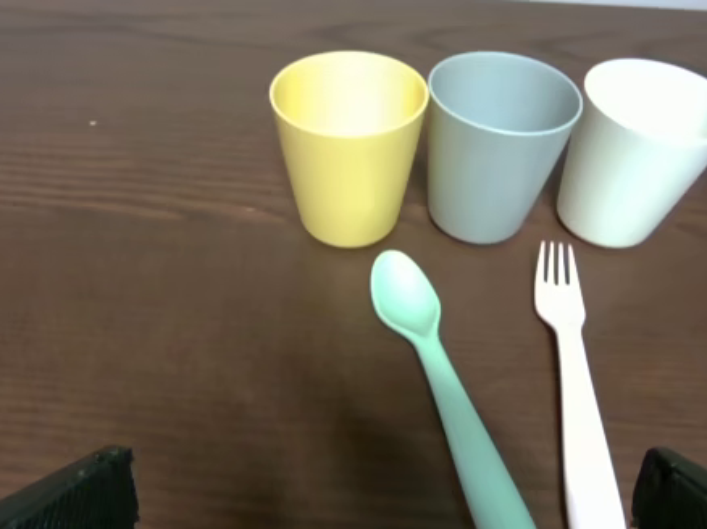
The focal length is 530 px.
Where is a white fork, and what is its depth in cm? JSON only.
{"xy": [594, 515], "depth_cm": 20.2}
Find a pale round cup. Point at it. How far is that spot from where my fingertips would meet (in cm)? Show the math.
Where the fingertips would meet: at (372, 476), depth ≈ 9.5 cm
Pale round cup: at (649, 104), depth ≈ 29.2 cm
Ahead = object depth - fingertip depth = 29.2 - 9.5 = 19.7 cm
Right of the fingertips ≈ 15.4 cm
Down from the fingertips ≈ -13.9 cm
Total distance = sqrt(ahead^2 + right^2 + down^2) = sqrt(19.7^2 + 15.4^2 + (-13.9)^2) = 28.6 cm
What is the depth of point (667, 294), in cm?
28.8
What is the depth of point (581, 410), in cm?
23.1
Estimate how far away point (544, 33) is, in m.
0.494
